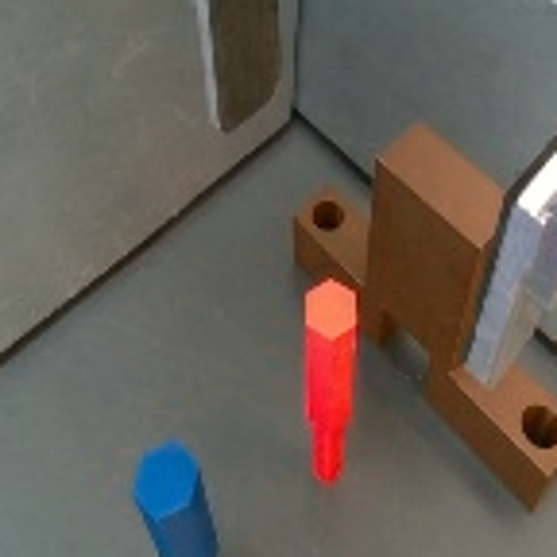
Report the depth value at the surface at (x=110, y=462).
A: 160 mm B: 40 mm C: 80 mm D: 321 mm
D
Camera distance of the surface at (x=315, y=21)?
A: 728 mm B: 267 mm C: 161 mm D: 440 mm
D
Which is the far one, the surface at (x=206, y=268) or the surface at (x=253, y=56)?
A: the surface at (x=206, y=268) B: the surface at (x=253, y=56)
A
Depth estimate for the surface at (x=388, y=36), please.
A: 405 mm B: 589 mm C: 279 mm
A
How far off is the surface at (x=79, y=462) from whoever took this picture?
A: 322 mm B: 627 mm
A
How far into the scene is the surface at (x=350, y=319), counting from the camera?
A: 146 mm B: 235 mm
B
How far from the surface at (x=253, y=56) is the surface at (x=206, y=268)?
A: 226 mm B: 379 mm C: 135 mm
A
